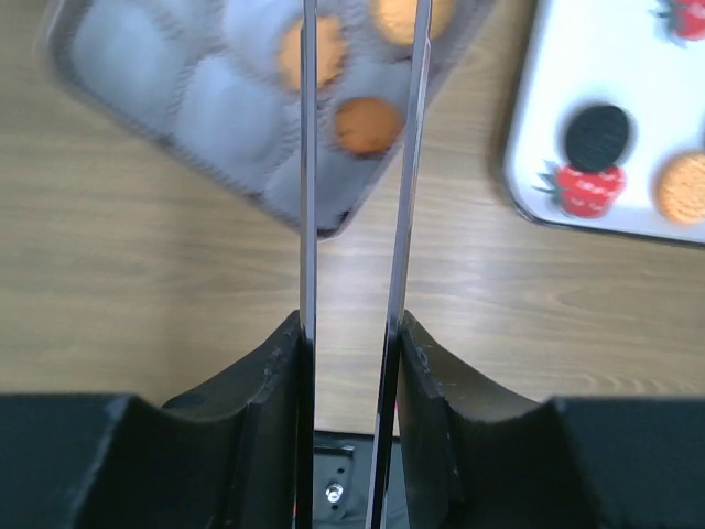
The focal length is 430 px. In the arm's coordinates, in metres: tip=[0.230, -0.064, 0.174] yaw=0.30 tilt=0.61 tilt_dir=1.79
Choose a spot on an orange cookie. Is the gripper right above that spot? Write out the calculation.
Orange cookie: at (368, 123)
Going straight down, the gripper lands at: (340, 228)
Gap right in the image ≈ 0.018 m
Gap up in the image ≈ 0.071 m
Image right, in the arm's axes = (cos(yaw), sin(yaw)) = (cos(0.30), sin(0.30)) = (0.955, 0.296)
Image up, in the arm's axes = (-sin(yaw), cos(yaw)) = (-0.296, 0.955)
Move = gap right × image right + gap up × image up = 0.018 × (0.955, 0.296) + 0.071 × (-0.296, 0.955) = (-0.004, 0.073) m
New position = tip + move = (0.230, -0.064) + (-0.004, 0.073) = (0.226, 0.009) m
Distance to move = √((-0.004)² + 0.073²) = 0.073 m
Lined up (within 0.02 m)? 0.073 ≥ 0.02, so no
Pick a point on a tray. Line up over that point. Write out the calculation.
Tray: at (628, 54)
Going straight down, the gripper lands at: (340, 228)
Gap right in the image ≈ 0.194 m
Gap up in the image ≈ 0.116 m
Image right, in the arm's axes = (cos(yaw), sin(yaw)) = (cos(0.30), sin(0.30)) = (0.955, 0.296)
Image up, in the arm's axes = (-sin(yaw), cos(yaw)) = (-0.296, 0.955)
Move = gap right × image right + gap up × image up = 0.194 × (0.955, 0.296) + 0.116 × (-0.296, 0.955) = (0.151, 0.168) m
New position = tip + move = (0.230, -0.064) + (0.151, 0.168) = (0.381, 0.104) m
Distance to move = √(0.151² + 0.168²) = 0.226 m
Lined up already (within 0.02 m)? 0.226 ≥ 0.02, so no
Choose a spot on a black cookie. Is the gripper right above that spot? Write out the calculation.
Black cookie: at (598, 132)
Going straight down, the gripper lands at: (340, 228)
Gap right in the image ≈ 0.174 m
Gap up in the image ≈ 0.065 m
Image right, in the arm's axes = (cos(yaw), sin(yaw)) = (cos(0.30), sin(0.30)) = (0.955, 0.296)
Image up, in the arm's axes = (-sin(yaw), cos(yaw)) = (-0.296, 0.955)
Move = gap right × image right + gap up × image up = 0.174 × (0.955, 0.296) + 0.065 × (-0.296, 0.955) = (0.147, 0.114) m
New position = tip + move = (0.230, -0.064) + (0.147, 0.114) = (0.377, 0.050) m
Distance to move = √(0.147² + 0.114²) = 0.186 m
Lined up (within 0.02 m)? 0.186 ≥ 0.02, so no
